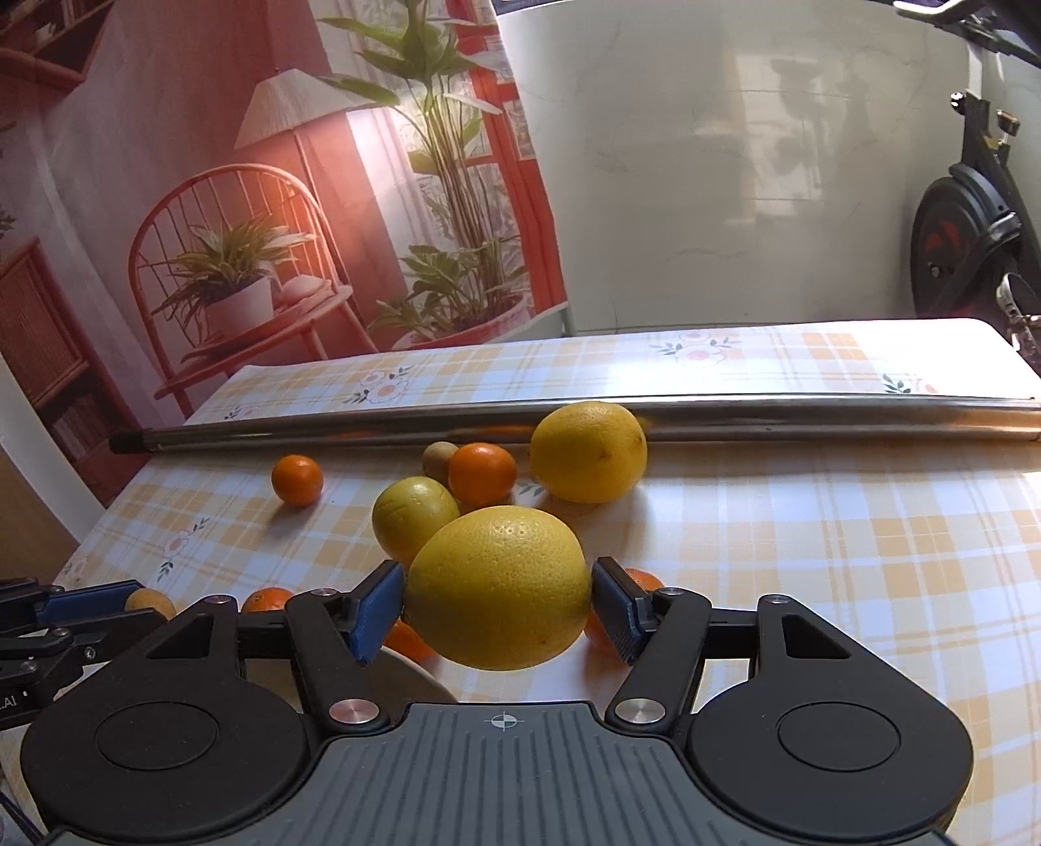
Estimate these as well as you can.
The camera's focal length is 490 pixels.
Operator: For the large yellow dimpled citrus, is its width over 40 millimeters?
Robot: Yes
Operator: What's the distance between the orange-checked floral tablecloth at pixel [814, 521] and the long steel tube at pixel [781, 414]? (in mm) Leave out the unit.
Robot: 67
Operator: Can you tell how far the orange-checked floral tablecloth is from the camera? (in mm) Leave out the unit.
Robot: 206
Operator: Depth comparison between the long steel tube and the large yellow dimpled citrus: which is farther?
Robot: long steel tube
